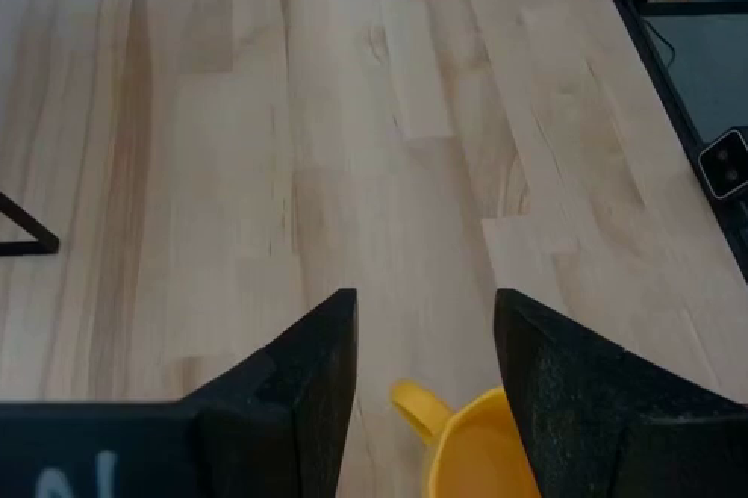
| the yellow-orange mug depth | 295 mm |
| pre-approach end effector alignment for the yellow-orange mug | 44 mm right; 181 mm down |
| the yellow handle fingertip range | 148 mm |
